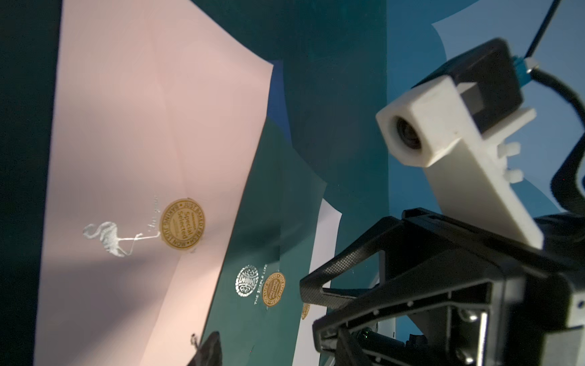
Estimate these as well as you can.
The spot at pixel <228, 233> is how far from the camera, in cm?
Around 14.3 cm
Estimate the extra distance from the camera to the spot at pixel <375, 228> compared with the spot at pixel <210, 46>. Report lengths in cm.
Around 2.1 cm
How much is the distance from the spot at pixel <490, 347> to the spot at pixel <73, 276>, in cm?
Around 17.0 cm
depth of the spot at pixel <451, 328>
Report lengths in cm.
Around 10.1 cm
How far does the camera sit from the spot at pixel <73, 276>, in cm?
Around 8.0 cm
Give me the depth of the spot at pixel <490, 347>. Report lengths in cm.
Around 9.1 cm
